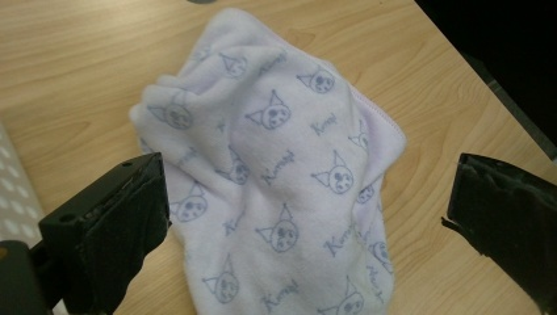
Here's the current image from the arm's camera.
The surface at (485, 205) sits 3.0 inches from the camera.
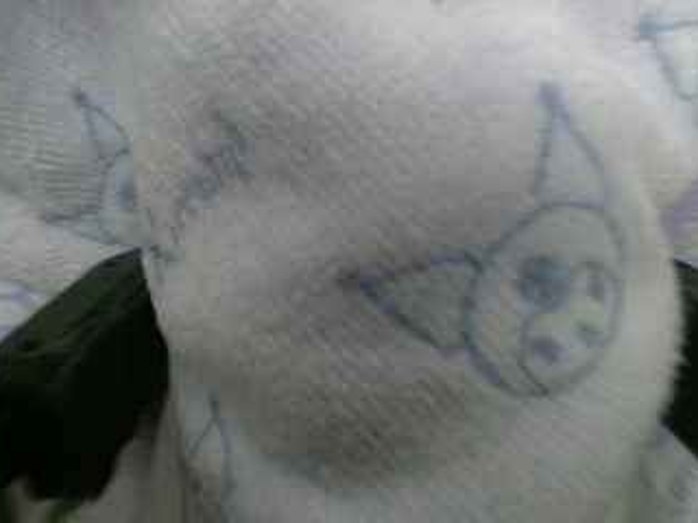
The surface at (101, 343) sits 2.7 inches from the camera.
